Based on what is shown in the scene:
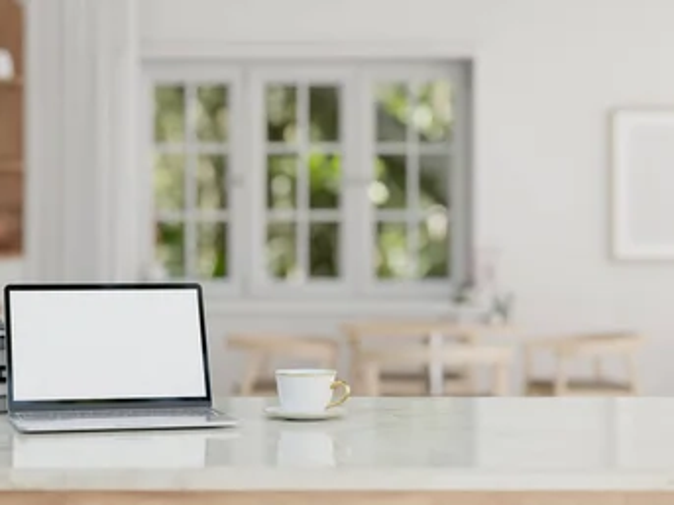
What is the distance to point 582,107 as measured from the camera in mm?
9773

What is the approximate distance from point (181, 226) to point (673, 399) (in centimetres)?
662

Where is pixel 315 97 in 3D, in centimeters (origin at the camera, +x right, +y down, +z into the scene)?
(-12, -83, 1004)

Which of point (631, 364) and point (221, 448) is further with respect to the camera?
point (631, 364)

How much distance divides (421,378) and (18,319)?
573 cm

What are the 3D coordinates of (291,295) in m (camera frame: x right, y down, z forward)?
(-0.24, 0.23, 10.03)

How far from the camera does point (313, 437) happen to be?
314cm

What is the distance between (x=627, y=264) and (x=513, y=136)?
2.95 feet

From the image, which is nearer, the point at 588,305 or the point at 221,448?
the point at 221,448

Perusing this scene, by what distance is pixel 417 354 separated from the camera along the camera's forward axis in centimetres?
762

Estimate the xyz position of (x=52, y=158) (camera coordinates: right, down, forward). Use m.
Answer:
(-1.46, -0.48, 9.56)

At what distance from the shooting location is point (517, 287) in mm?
9789

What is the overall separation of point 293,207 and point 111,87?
119 cm

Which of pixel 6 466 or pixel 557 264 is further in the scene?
pixel 557 264

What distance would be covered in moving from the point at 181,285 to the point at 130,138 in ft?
20.8

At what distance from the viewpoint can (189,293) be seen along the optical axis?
140 inches

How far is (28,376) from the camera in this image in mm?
3381

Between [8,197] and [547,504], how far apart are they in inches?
282

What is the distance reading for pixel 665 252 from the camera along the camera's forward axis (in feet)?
32.2

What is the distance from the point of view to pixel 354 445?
119 inches

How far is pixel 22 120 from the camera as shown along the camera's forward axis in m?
9.55
